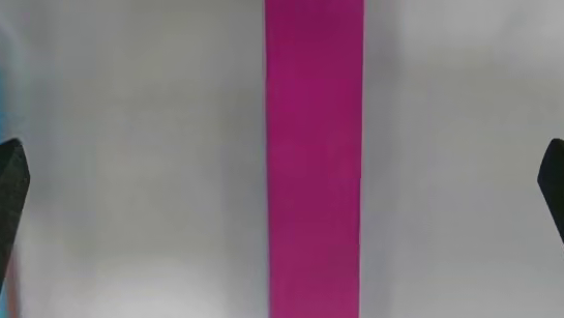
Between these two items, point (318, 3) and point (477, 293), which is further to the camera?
point (477, 293)

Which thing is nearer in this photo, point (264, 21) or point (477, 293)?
point (264, 21)

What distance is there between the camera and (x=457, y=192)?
15.8 centimetres

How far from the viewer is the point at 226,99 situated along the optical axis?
0.487 ft

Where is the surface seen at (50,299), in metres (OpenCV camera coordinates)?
(-0.054, 0.033, 0.152)

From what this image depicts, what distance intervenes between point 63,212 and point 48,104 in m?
0.025

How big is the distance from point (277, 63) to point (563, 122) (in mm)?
68

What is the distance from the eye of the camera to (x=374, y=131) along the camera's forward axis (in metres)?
0.153

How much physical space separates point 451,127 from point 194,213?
2.41 inches

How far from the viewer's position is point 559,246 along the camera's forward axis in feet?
0.535

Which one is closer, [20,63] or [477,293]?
[20,63]

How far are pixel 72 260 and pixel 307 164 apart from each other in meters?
0.058

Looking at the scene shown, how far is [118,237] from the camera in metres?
0.151

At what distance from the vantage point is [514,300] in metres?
0.164

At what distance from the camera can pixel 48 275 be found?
151 mm

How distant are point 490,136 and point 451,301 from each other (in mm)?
40

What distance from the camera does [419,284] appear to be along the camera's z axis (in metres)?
0.161

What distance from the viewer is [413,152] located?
0.155m

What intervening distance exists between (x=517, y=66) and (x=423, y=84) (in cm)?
2.1

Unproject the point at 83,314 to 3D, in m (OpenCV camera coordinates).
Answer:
(-0.047, 0.036, 0.154)

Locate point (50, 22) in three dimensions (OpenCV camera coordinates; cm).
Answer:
(-4.9, -2.9, 14.1)
